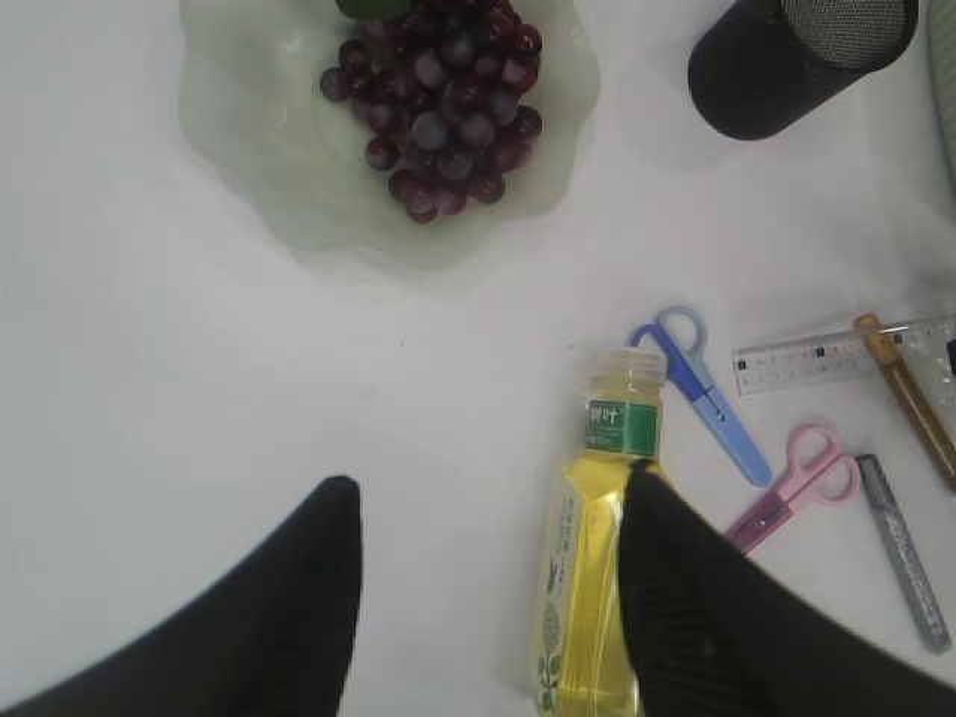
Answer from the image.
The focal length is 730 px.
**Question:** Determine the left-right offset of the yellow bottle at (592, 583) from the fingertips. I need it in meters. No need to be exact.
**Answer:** 0.05 to the right

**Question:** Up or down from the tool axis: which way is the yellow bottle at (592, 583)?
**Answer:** down

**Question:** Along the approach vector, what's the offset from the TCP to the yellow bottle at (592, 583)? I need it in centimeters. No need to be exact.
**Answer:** 21

